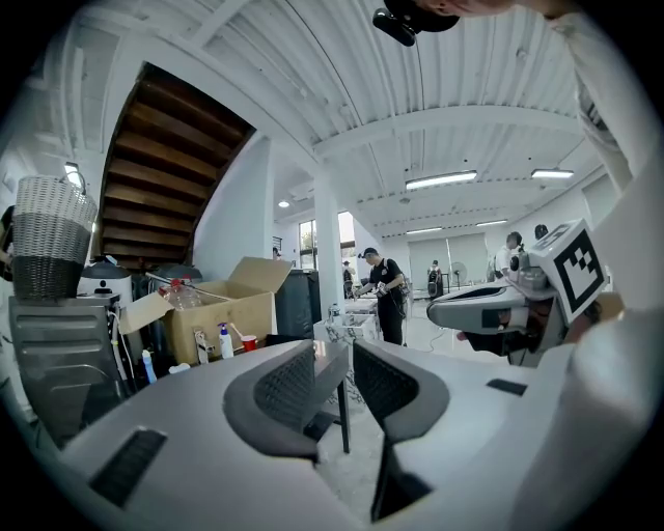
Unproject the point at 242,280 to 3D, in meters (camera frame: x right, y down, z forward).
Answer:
(-0.683, 0.117, 1.086)

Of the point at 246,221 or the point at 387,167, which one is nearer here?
the point at 246,221

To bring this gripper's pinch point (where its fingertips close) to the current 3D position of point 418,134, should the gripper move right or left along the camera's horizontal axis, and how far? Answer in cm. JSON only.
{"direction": "right", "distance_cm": 107.1}

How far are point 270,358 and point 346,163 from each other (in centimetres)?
257.9

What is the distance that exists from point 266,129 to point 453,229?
4824 mm

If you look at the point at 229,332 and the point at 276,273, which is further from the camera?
the point at 276,273

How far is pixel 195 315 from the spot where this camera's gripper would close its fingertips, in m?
0.74

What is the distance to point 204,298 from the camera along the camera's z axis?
839mm

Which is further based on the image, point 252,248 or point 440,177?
point 440,177

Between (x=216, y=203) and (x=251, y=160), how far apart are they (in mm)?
763

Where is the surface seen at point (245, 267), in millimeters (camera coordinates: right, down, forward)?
(-706, 16, 1172)

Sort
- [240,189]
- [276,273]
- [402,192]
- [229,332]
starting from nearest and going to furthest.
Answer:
[229,332] < [276,273] < [240,189] < [402,192]

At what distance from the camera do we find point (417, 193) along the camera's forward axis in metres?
2.92

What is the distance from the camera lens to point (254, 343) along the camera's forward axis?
0.67 metres

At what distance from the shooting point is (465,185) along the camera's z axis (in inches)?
95.89

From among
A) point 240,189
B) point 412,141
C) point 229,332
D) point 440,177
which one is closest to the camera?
point 229,332

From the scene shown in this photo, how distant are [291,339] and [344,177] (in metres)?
2.57

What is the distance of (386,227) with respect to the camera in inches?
169.12

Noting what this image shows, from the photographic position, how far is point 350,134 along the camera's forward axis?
1.49 metres

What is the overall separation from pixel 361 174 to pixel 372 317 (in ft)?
7.41

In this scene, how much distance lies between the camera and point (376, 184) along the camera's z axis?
8.834 feet

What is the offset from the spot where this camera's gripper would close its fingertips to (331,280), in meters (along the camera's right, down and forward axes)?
(-0.024, 0.131, 1.742)

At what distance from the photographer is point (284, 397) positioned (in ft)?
0.24

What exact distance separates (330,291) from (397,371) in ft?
5.93

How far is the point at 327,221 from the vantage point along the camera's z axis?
190.6 centimetres

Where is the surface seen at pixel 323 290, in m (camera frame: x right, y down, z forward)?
(-0.118, 0.315, 1.890)

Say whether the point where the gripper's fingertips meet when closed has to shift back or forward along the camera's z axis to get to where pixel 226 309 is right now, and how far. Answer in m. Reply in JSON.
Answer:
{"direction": "forward", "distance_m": 0.541}
